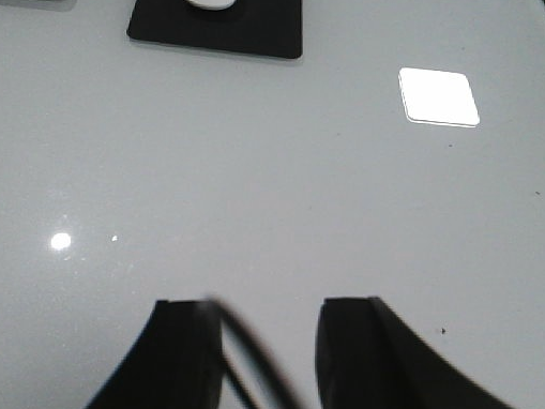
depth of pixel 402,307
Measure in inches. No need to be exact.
approx. 14 in
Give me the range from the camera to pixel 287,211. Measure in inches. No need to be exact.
approx. 16 in
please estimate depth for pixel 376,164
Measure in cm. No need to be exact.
approx. 44 cm
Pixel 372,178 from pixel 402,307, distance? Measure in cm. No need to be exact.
approx. 11 cm
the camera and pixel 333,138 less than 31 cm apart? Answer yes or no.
no
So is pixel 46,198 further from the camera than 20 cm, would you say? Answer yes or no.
yes
